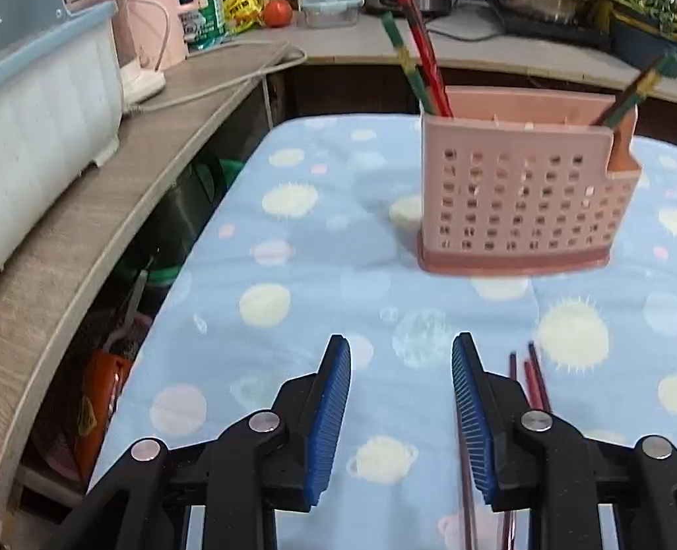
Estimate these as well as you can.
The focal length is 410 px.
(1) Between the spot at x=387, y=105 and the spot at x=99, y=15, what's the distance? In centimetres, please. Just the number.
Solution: 66.2
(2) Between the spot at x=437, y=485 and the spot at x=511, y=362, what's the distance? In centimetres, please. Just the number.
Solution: 10.7
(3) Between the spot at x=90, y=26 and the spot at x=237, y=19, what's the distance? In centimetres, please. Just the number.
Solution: 67.8
